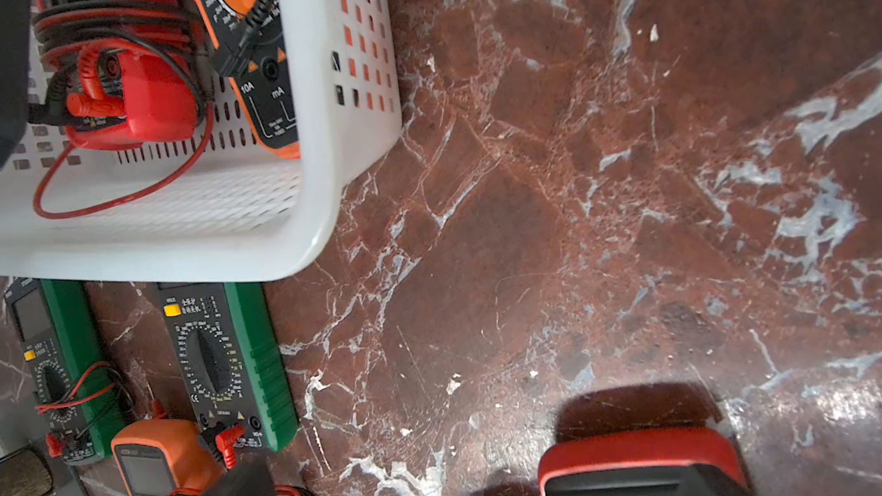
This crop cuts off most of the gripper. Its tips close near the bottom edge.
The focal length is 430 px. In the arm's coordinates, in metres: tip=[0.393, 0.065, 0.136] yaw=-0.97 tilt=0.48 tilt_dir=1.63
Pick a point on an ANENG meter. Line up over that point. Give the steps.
ANENG meter: pixel (612, 478)
Where the gripper would land: (582, 289)
Error right in the image: about 0.022 m
Error up in the image: about -0.070 m
Image right, in the arm's axes = (cos(yaw), sin(yaw)) = (cos(-0.97), sin(-0.97)) = (0.565, -0.825)
Image up, in the arm's axes = (-sin(yaw), cos(yaw)) = (0.825, 0.565)
Move = error right * image right + error up * image up = 0.022 * (0.565, -0.825) + (-0.070) * (0.825, 0.565) = (-0.045, -0.058) m
Goal = tip + move = (0.393, 0.065) + (-0.045, -0.058) = (0.348, 0.007) m
Distance to move = sqrt((-0.045)^2 + (-0.058)^2) = 0.073 m
Lined up before moving (within 0.02 m)? 0.073 >= 0.02, so no
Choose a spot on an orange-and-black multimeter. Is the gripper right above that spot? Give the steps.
Orange-and-black multimeter: pixel (166, 462)
Where the gripper would land: (582, 289)
Error right in the image: about -0.284 m
Error up in the image: about -0.156 m
Image right, in the arm's axes = (cos(yaw), sin(yaw)) = (cos(-0.97), sin(-0.97)) = (0.565, -0.825)
Image up, in the arm's axes = (-sin(yaw), cos(yaw)) = (0.825, 0.565)
Move = error right * image right + error up * image up = -0.284 * (0.565, -0.825) + (-0.156) * (0.825, 0.565) = (-0.289, 0.146) m
Goal = tip + move = (0.393, 0.065) + (-0.289, 0.146) = (0.104, 0.211) m
Distance to move = sqrt((-0.289)^2 + 0.146^2) = 0.324 m
Lined up (within 0.02 m)? 0.324 >= 0.02, so no
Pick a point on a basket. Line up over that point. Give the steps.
Basket: pixel (200, 235)
Where the gripper would land: (582, 289)
Error right in the image: about -0.128 m
Error up in the image: about 0.032 m
Image right, in the arm's axes = (cos(yaw), sin(yaw)) = (cos(-0.97), sin(-0.97)) = (0.565, -0.825)
Image up, in the arm's axes = (-sin(yaw), cos(yaw)) = (0.825, 0.565)
Move = error right * image right + error up * image up = -0.128 * (0.565, -0.825) + 0.032 * (0.825, 0.565) = (-0.046, 0.124) m
Goal = tip + move = (0.393, 0.065) + (-0.046, 0.124) = (0.347, 0.189) m
Distance to move = sqrt((-0.046)^2 + 0.124^2) = 0.132 m
Lined up before moving (within 0.02 m)? 0.132 >= 0.02, so no
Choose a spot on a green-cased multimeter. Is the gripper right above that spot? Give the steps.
Green-cased multimeter: pixel (218, 320)
Where the gripper would land: (582, 289)
Error right in the image: about -0.228 m
Error up in the image: about -0.046 m
Image right, in the arm's axes = (cos(yaw), sin(yaw)) = (cos(-0.97), sin(-0.97)) = (0.565, -0.825)
Image up, in the arm's axes = (-sin(yaw), cos(yaw)) = (0.825, 0.565)
Move = error right * image right + error up * image up = -0.228 * (0.565, -0.825) + (-0.046) * (0.825, 0.565) = (-0.167, 0.162) m
Goal = tip + move = (0.393, 0.065) + (-0.167, 0.162) = (0.226, 0.227) m
Distance to move = sqrt((-0.167)^2 + 0.162^2) = 0.233 m
Lined up (within 0.02 m)? 0.233 >= 0.02, so no
